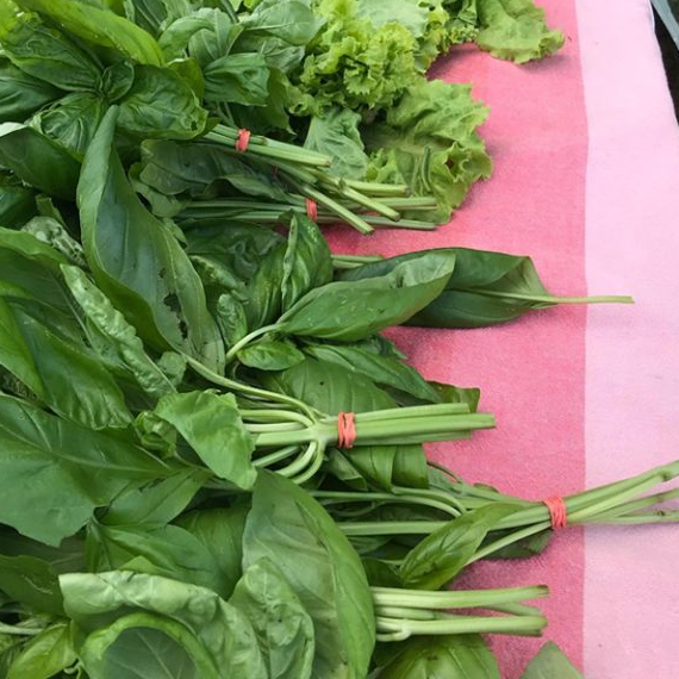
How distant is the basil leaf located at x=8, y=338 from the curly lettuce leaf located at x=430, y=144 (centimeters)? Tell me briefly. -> I get 34.3 cm.
